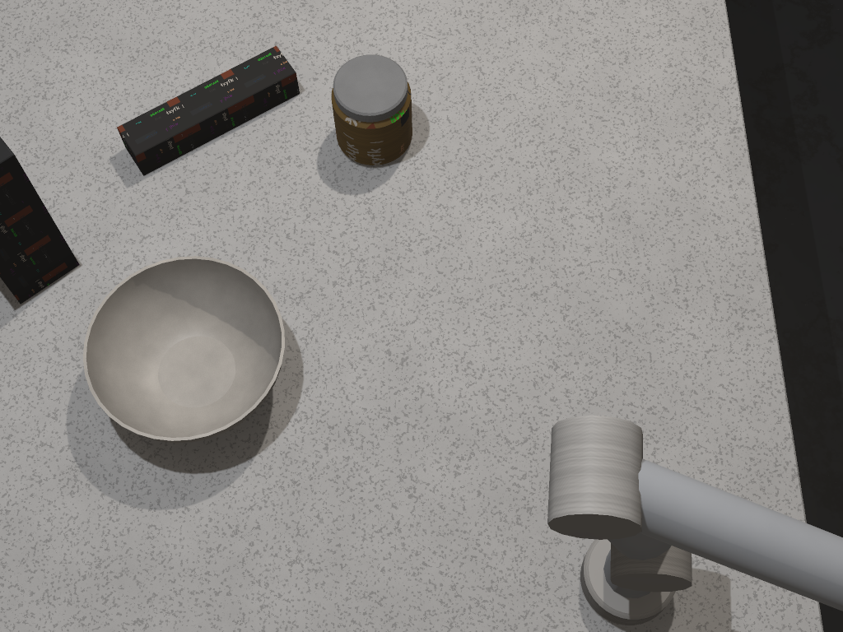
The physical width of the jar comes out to 79 millimeters.
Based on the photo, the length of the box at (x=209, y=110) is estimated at 196 millimeters.
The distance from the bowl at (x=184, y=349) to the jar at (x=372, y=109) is 302 millimeters.
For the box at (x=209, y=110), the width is 56 millimeters.
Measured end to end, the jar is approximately 115 millimeters.
